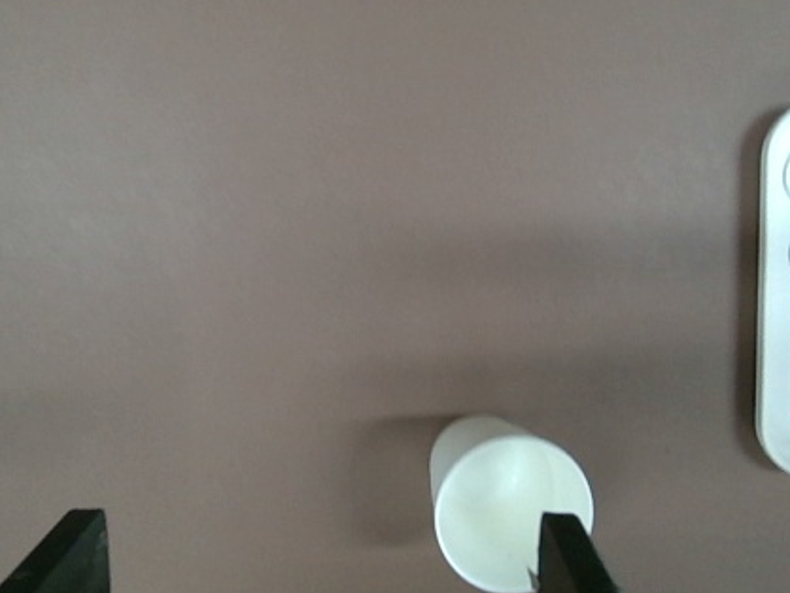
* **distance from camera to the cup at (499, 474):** 354 mm
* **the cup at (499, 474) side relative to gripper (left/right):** right
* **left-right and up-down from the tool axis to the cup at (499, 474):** right 73 mm, then down 51 mm
